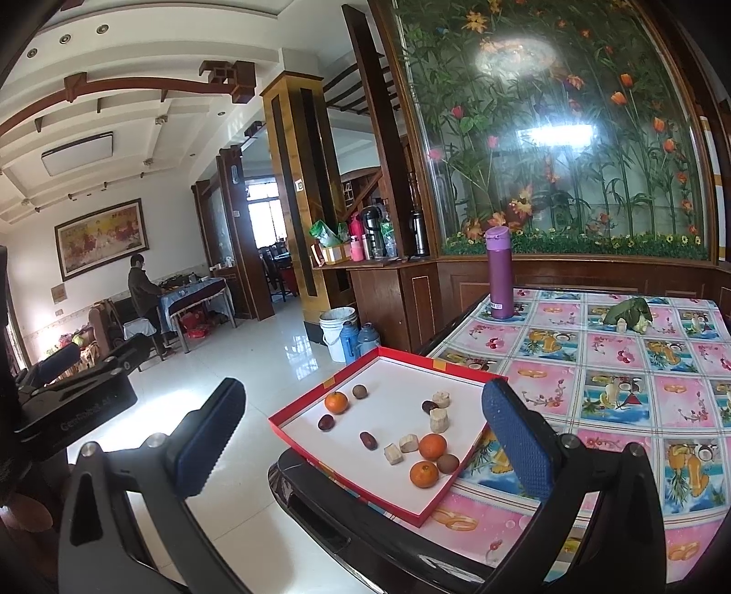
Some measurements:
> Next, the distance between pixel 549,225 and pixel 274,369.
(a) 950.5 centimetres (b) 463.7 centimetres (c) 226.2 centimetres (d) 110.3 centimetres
c
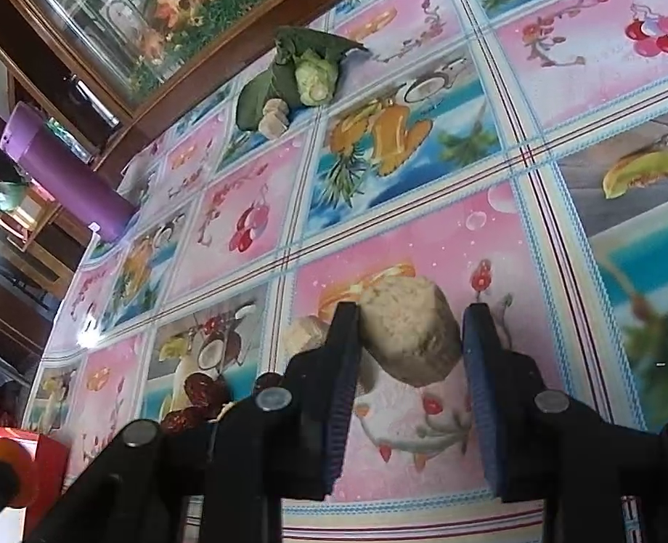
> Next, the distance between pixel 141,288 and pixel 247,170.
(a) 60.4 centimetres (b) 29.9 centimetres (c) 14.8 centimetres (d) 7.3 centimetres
c
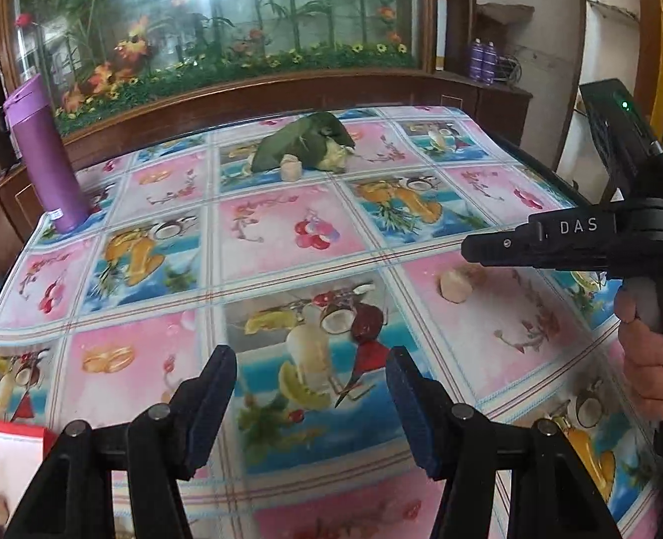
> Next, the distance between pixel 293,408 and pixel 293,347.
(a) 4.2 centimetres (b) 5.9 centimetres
a
